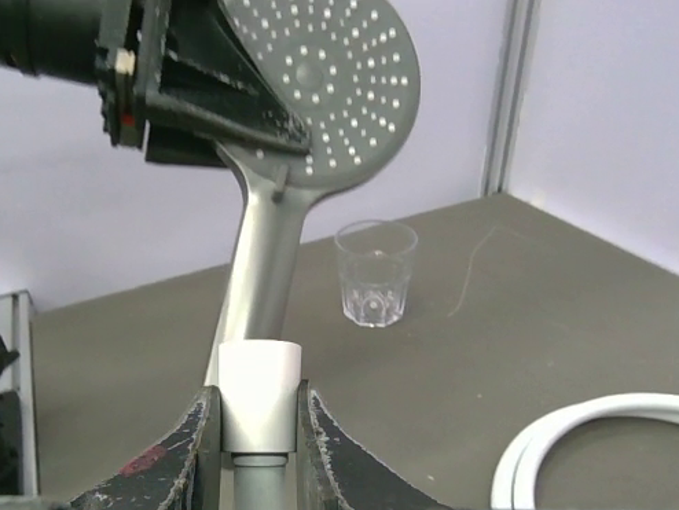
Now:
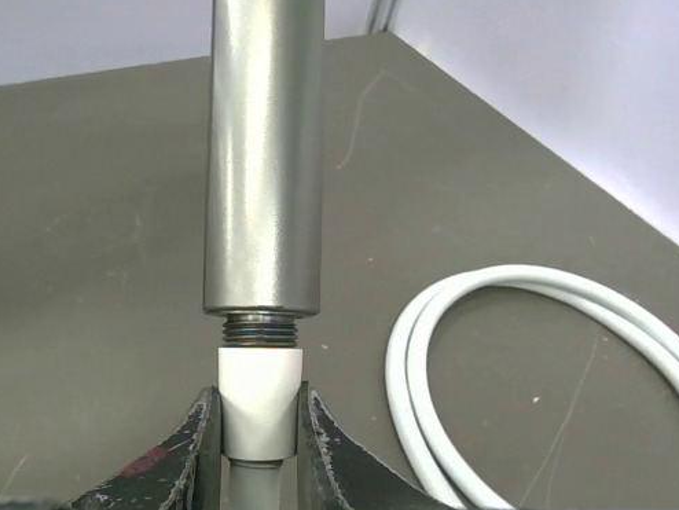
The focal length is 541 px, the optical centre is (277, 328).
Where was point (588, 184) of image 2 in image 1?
out of view
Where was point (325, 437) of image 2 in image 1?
on the gripper
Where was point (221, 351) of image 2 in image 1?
moved
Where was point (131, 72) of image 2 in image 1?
hidden
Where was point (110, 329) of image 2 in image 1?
hidden
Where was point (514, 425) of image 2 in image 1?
out of view
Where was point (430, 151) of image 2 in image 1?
[544, 292]
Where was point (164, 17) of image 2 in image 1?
hidden
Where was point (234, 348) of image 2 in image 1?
moved
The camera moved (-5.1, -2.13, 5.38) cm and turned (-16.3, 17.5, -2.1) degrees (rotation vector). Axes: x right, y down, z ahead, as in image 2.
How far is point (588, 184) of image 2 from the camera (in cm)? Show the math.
Match in image 1: out of view, so can't triangulate
Depth by eye ≈ 59.3 cm
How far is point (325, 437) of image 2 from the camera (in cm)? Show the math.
Match in image 1: it moves with the camera, so can't triangulate
Depth by eye ≈ 10.6 cm
